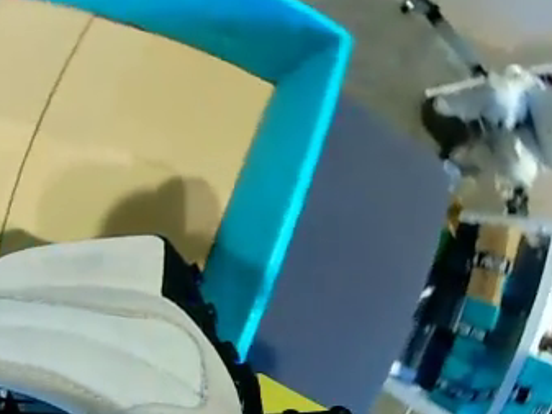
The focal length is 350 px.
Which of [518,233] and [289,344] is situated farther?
[518,233]

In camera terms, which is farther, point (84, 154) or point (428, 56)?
point (428, 56)

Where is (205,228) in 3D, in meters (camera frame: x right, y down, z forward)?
(-0.070, 0.021, 0.338)

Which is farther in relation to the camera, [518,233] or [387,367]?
[518,233]

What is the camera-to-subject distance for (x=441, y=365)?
3.612 feet

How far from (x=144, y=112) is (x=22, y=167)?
5.24 inches

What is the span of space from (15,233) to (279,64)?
0.303 m

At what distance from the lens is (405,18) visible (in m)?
1.510

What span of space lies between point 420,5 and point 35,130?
1939mm

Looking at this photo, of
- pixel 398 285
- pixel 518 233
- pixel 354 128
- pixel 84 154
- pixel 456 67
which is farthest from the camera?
pixel 456 67

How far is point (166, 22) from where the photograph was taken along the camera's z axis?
28.7 cm

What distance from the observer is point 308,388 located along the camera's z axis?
396 millimetres

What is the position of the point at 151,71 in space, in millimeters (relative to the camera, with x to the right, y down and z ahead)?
(-119, -140, 312)

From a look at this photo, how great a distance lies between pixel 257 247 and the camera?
0.808 ft

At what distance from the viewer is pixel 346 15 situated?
1.352 m

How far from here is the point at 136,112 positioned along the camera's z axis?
0.308 meters

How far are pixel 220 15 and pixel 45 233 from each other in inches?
10.05

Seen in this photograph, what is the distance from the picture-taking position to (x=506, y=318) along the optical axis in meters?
1.022

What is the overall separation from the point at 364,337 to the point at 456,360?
0.912 meters

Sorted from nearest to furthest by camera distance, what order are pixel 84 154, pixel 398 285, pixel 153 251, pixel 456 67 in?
pixel 153 251, pixel 84 154, pixel 398 285, pixel 456 67

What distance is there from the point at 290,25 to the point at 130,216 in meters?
0.224

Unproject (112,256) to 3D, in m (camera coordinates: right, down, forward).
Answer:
(-0.057, 0.016, 0.111)

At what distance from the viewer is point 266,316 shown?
37.0 cm
